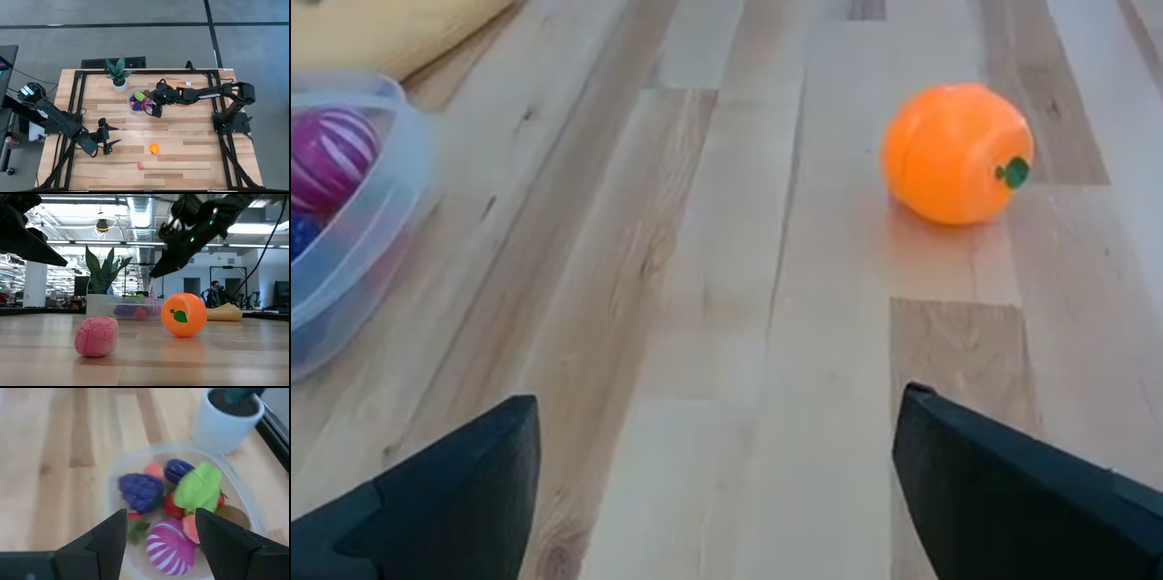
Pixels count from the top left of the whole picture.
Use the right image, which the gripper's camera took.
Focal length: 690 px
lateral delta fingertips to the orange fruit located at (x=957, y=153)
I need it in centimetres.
Looks like 10.7 centimetres right.
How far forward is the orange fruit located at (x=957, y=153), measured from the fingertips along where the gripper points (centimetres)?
16.9 centimetres in the pointing direction.
